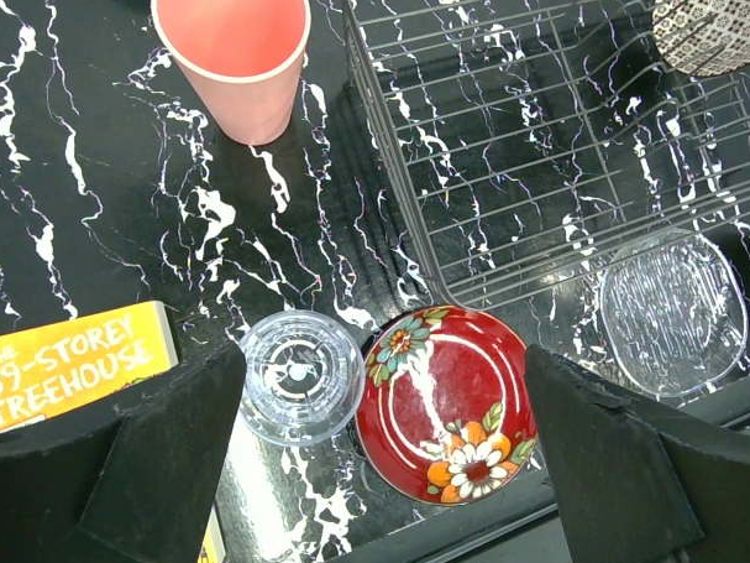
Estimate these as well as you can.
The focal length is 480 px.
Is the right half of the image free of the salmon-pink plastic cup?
yes
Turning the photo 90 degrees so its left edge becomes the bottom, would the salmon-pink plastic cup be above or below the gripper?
below
